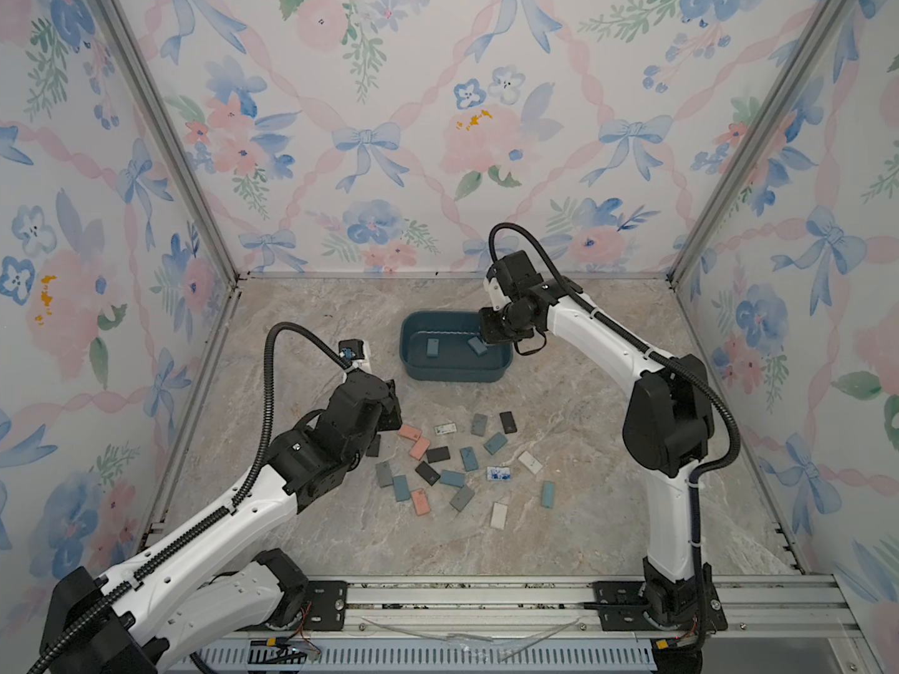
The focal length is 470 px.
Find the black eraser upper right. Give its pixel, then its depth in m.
(507, 419), 0.965 m
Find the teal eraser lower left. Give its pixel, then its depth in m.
(401, 484), 0.885 m
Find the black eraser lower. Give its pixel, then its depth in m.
(425, 471), 0.899 m
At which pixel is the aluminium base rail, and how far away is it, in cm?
(474, 625), 74.2 cm
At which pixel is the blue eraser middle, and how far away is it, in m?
(471, 463), 0.904 m
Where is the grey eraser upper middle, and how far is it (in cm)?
(479, 428), 95.0 cm
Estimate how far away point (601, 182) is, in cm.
105.3
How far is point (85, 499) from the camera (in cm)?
73.7
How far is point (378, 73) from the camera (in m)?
0.881
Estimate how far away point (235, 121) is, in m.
0.937
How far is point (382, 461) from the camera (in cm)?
91.3
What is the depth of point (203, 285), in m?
1.147
